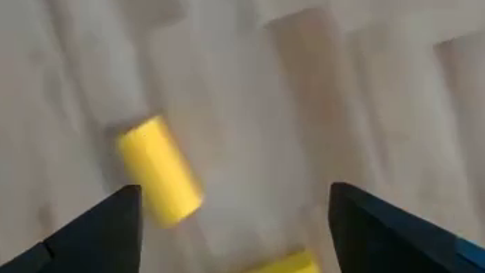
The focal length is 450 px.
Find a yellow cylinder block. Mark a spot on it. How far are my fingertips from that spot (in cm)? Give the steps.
Where the fingertips would meet: pixel (240, 201), depth ≈ 10.9 cm
Yellow cylinder block: pixel (160, 168), depth ≈ 27.0 cm
Ahead = object depth - fingertip depth = 27.0 - 10.9 = 16.1 cm
Right of the fingertips ≈ -3.3 cm
Down from the fingertips ≈ 0.8 cm
Total distance = sqrt(ahead^2 + right^2 + down^2) = sqrt(16.1^2 + (-3.3)^2 + 0.8^2) = 16.5 cm
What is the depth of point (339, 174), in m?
0.285
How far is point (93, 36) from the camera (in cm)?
28.8
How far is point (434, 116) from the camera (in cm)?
27.5
